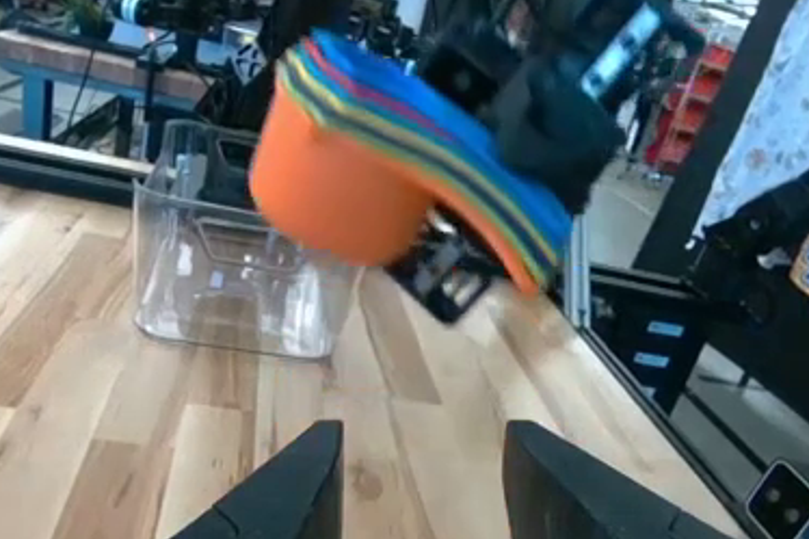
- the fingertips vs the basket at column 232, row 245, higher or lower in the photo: lower
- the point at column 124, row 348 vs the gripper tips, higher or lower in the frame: higher
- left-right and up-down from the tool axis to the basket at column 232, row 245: left by 0.105 m / down by 0.051 m
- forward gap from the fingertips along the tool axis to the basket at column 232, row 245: 0.370 m
